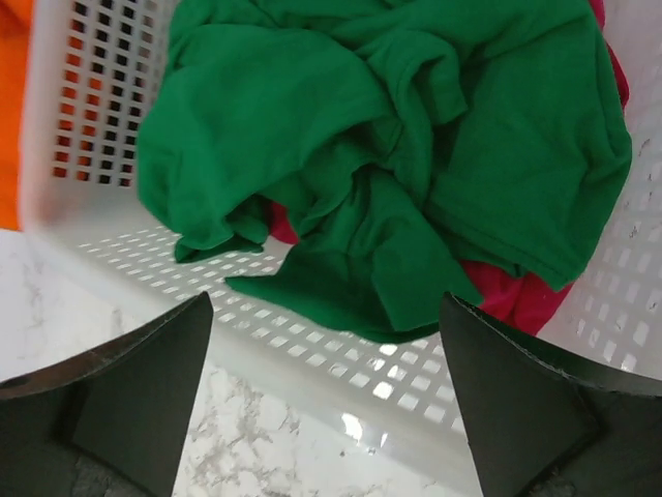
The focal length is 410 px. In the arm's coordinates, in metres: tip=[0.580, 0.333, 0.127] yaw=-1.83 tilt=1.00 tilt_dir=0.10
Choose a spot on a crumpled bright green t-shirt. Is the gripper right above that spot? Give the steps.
Crumpled bright green t-shirt: pixel (393, 155)
Where the gripper would land: (366, 298)
Error right in the image ≈ 0.016 m
Error up in the image ≈ 0.062 m
Image right, in the arm's axes = (cos(yaw), sin(yaw)) = (cos(-1.83), sin(-1.83)) = (-0.256, -0.967)
Image up, in the arm's axes = (-sin(yaw), cos(yaw)) = (0.967, -0.256)
Move = error right × image right + error up × image up = 0.016 × (-0.256, -0.967) + 0.062 × (0.967, -0.256) = (0.056, -0.031) m
Target = tip + move = (0.580, 0.333) + (0.056, -0.031) = (0.636, 0.302) m
Length of the move = √(0.056² + (-0.031)²) = 0.064 m
Lined up (within 0.02 m)? 0.064 ≥ 0.02, so no
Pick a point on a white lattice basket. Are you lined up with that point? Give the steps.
White lattice basket: pixel (341, 362)
Where the gripper would land: (366, 298)
Error right in the image ≈ -0.004 m
Error up in the image ≈ -0.026 m
Image right, in the arm's axes = (cos(yaw), sin(yaw)) = (cos(-1.83), sin(-1.83)) = (-0.256, -0.967)
Image up, in the arm's axes = (-sin(yaw), cos(yaw)) = (0.967, -0.256)
Move = error right × image right + error up × image up = -0.004 × (-0.256, -0.967) + (-0.026) × (0.967, -0.256) = (-0.024, 0.011) m
Target = tip + move = (0.580, 0.333) + (-0.024, 0.011) = (0.556, 0.344) m
Length of the move = √((-0.024)² + 0.011²) = 0.026 m
Lined up (within 0.02 m)? 0.026 ≥ 0.02, so no
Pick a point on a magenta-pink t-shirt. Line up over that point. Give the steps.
Magenta-pink t-shirt: pixel (518, 295)
Where the gripper would land: (366, 298)
Error right in the image ≈ 0.063 m
Error up in the image ≈ 0.001 m
Image right, in the arm's axes = (cos(yaw), sin(yaw)) = (cos(-1.83), sin(-1.83)) = (-0.256, -0.967)
Image up, in the arm's axes = (-sin(yaw), cos(yaw)) = (0.967, -0.256)
Move = error right × image right + error up × image up = 0.063 × (-0.256, -0.967) + 0.001 × (0.967, -0.256) = (-0.015, -0.061) m
Target = tip + move = (0.580, 0.333) + (-0.015, -0.061) = (0.565, 0.272) m
Length of the move = √((-0.015)² + (-0.061)²) = 0.063 m
Lined up already (within 0.02 m)? 0.063 ≥ 0.02, so no
